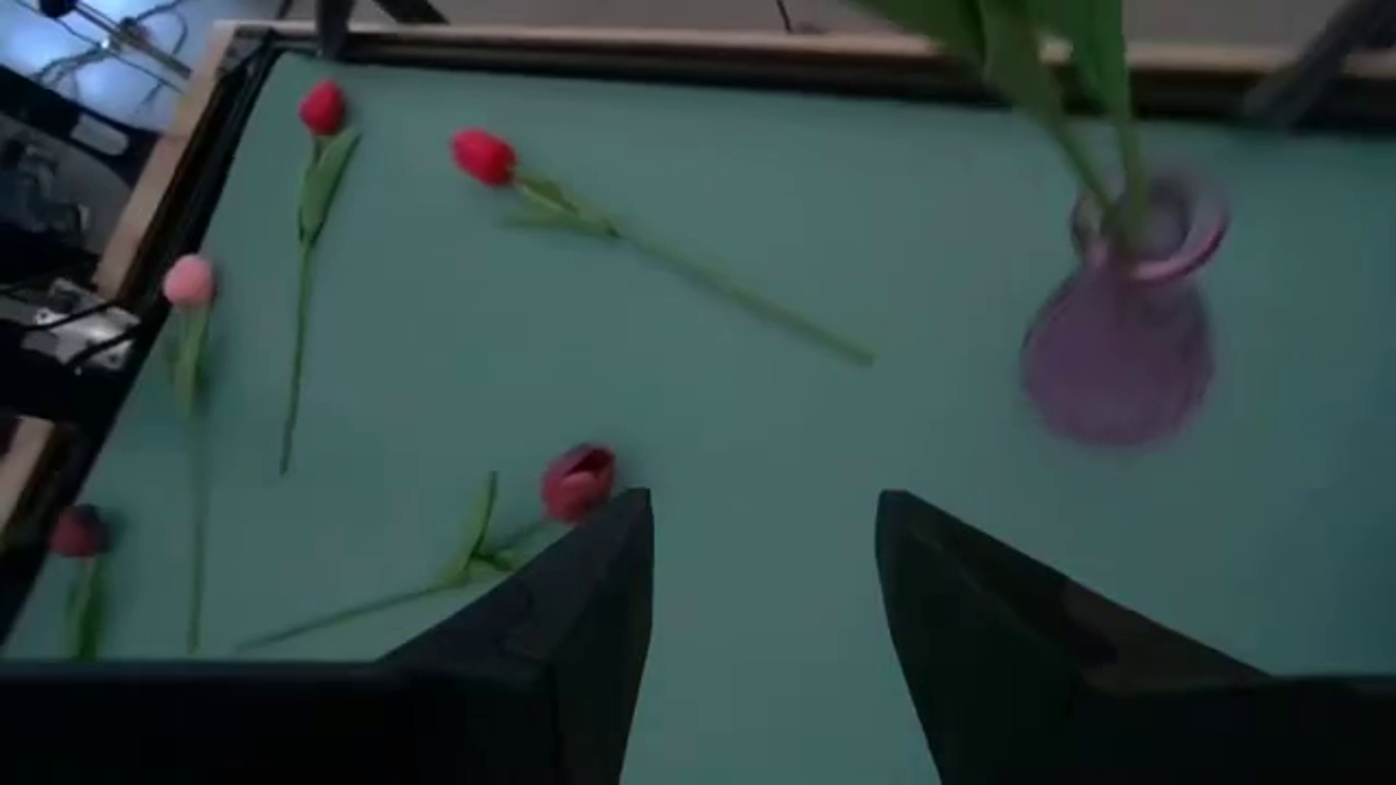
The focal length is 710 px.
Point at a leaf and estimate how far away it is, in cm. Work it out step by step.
Position in the image: (321, 177)
Opposite edges: (301, 232), (343, 131)
Apparent size = √((343 − 301)² + (232 − 131)²) = 109 px
Actual size ≈ 9.2 cm
Distance = focal length × actual size / apparent size = 710 × 9.2 / 109 = 59.9 cm
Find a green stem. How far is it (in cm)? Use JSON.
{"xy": [302, 295], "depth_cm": 56.2}
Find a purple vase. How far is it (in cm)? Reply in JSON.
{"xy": [1117, 345], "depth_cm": 24.7}
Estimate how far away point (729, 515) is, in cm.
36.5
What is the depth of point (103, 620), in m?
0.56
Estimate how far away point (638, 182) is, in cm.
44.6
